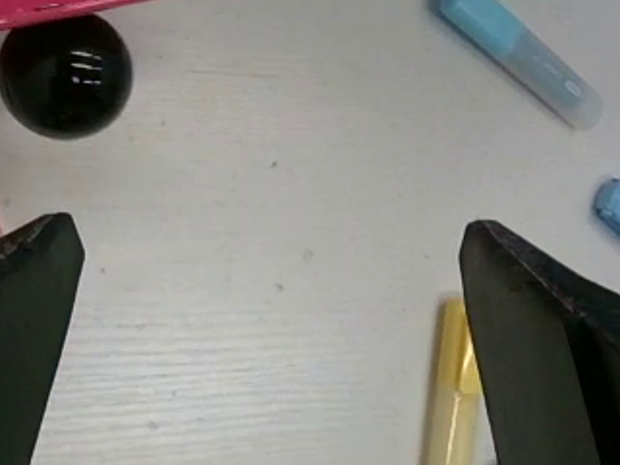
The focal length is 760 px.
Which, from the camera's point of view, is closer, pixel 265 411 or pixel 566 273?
pixel 566 273

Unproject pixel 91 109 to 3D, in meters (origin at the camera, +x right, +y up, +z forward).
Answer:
(-0.052, 0.029, 0.176)

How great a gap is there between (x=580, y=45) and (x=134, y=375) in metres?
0.299

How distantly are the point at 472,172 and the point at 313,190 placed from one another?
92mm

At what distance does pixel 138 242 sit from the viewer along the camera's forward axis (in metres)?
0.317

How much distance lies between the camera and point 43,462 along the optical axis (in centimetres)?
30.7

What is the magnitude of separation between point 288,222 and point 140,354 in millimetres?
87

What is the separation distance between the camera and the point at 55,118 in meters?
0.175

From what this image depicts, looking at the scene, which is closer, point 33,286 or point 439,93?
point 33,286

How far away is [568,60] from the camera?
1.382 ft

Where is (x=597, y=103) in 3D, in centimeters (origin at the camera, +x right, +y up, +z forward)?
(15.9, 7.2, 41.7)

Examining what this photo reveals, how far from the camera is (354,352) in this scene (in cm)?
36.8

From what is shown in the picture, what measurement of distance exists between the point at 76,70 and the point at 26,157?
0.451 ft

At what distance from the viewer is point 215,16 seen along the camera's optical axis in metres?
0.326

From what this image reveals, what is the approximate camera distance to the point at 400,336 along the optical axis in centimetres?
37.9

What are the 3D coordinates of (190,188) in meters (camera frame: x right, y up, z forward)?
(-0.052, 0.019, 0.326)

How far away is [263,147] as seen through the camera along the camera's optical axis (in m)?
0.340

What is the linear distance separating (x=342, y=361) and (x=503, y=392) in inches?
9.59

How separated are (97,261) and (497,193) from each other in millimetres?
209

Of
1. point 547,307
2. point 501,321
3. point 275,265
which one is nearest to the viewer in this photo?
point 547,307

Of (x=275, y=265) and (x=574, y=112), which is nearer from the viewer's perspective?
(x=275, y=265)

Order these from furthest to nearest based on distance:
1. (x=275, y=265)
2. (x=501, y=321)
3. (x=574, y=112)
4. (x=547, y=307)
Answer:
1. (x=574, y=112)
2. (x=275, y=265)
3. (x=501, y=321)
4. (x=547, y=307)

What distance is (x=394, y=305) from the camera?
37.7 cm
